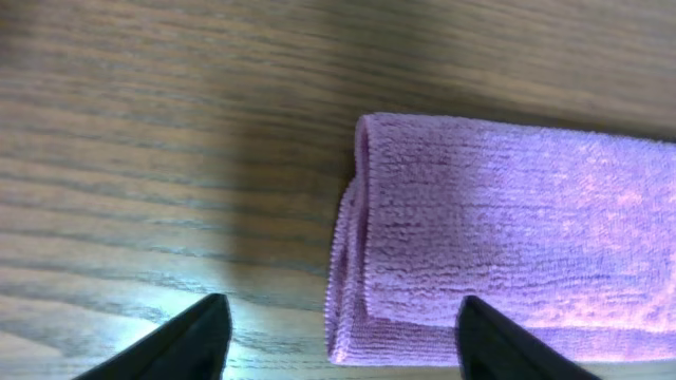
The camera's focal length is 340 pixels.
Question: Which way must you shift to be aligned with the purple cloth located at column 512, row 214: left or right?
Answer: right

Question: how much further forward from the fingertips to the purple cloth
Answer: 38 millimeters

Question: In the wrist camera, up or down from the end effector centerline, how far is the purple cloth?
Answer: 9 millimeters up

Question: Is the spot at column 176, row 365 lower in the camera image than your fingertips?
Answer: yes

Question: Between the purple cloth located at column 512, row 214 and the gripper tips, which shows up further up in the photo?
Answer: the purple cloth located at column 512, row 214

